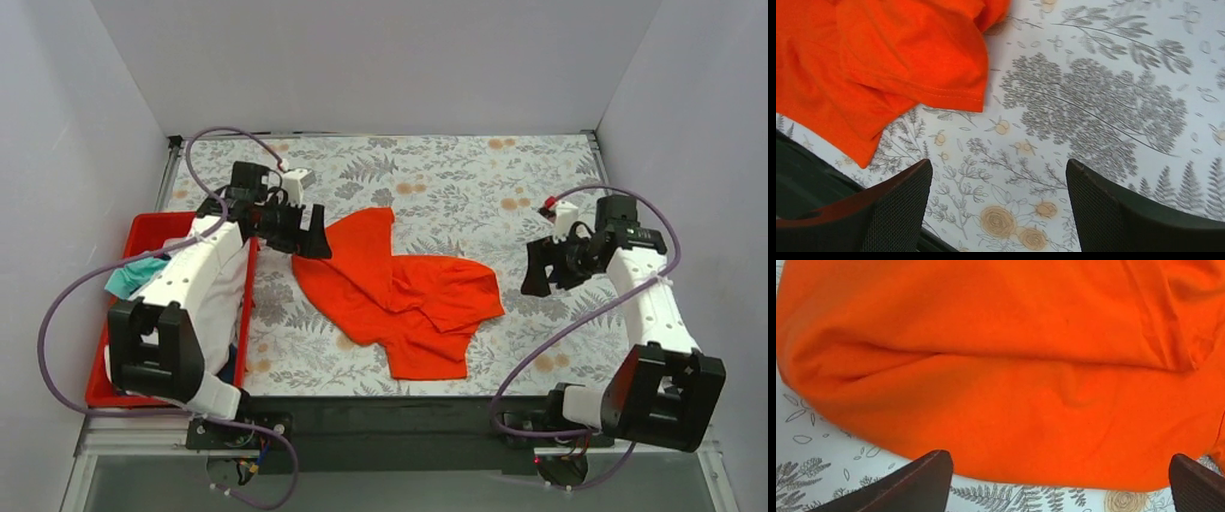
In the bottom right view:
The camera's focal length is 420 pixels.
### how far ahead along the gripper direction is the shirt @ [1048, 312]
4.8 in.

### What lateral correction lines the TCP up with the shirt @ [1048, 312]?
0.3 in left.

